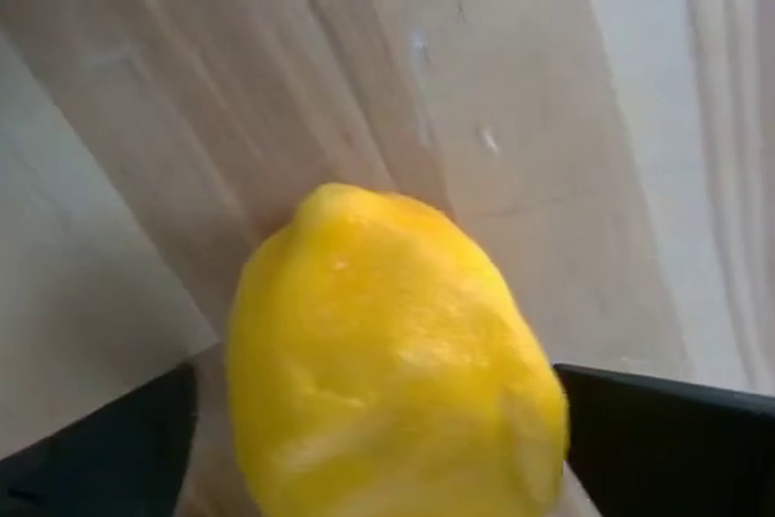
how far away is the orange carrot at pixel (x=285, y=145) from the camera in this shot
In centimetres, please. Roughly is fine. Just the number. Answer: Not in the image
